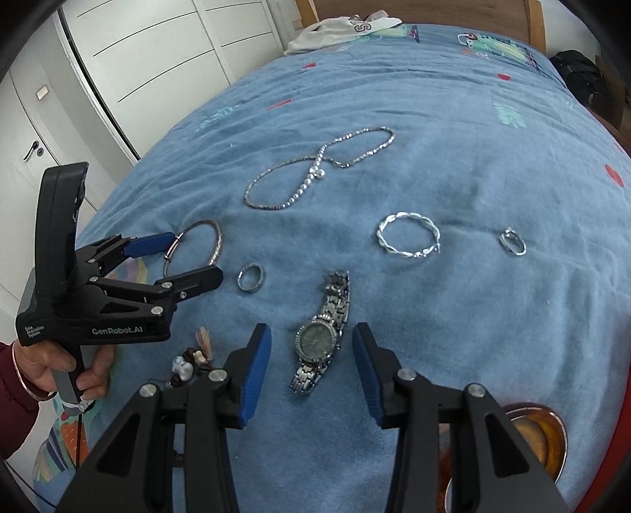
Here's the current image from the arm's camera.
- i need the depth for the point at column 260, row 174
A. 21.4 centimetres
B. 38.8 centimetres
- A
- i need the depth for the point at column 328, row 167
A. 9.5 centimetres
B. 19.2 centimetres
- B
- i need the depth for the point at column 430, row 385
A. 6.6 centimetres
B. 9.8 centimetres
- A
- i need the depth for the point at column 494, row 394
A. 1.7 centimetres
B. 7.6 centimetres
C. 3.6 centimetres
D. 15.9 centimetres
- B
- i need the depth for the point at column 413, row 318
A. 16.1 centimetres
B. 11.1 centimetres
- B
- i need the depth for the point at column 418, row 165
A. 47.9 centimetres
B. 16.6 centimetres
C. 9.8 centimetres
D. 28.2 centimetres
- B
